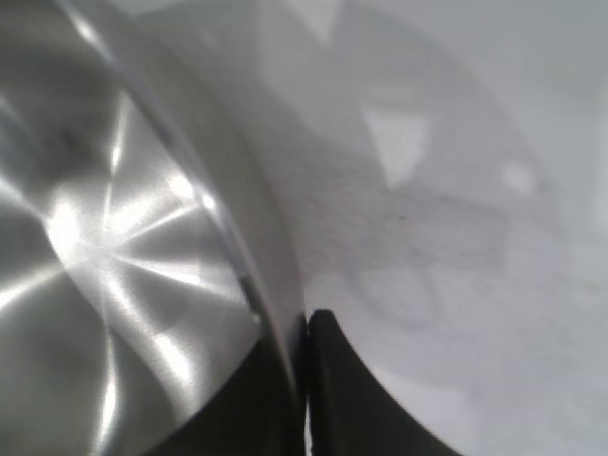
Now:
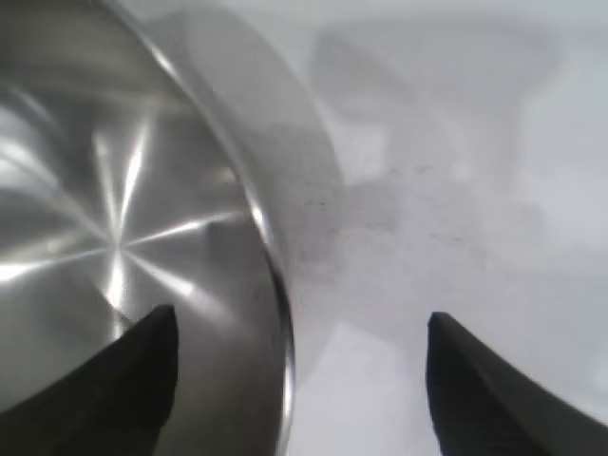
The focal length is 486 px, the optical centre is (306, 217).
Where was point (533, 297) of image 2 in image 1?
out of view
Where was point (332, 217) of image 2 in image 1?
[415, 236]
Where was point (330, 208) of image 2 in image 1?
[412, 225]
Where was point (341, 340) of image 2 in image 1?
[409, 385]
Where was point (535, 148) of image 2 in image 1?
out of view
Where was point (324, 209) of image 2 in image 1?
[404, 225]
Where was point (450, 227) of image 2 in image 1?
[575, 266]
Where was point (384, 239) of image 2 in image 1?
[480, 271]
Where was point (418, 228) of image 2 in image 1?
[530, 263]
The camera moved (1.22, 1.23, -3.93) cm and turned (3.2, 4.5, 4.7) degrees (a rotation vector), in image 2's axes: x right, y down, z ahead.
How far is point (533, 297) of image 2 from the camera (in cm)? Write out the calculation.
In image 1: out of view, so can't triangulate
Estimated depth ≈ 18.1 cm
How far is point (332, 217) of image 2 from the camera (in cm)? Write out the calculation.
In image 1: (415, 236)
Lens distortion: small
Corrected for the turn = (415, 236) rotated by (-3.2, -4.5, -4.7) degrees = (378, 255)
Parallax in x = 378 − 332 = 46 px
Pixels from centre = 378 − 306 = 72 px
Depth = (focal length × move right − pixels from centre × move ahead) / parallax = (486 × 1.22 − 72 × (-3.93)) / 46 = (592.92 − (-282.96)) / 46 = 875.88 / 46 = 19.0 cm
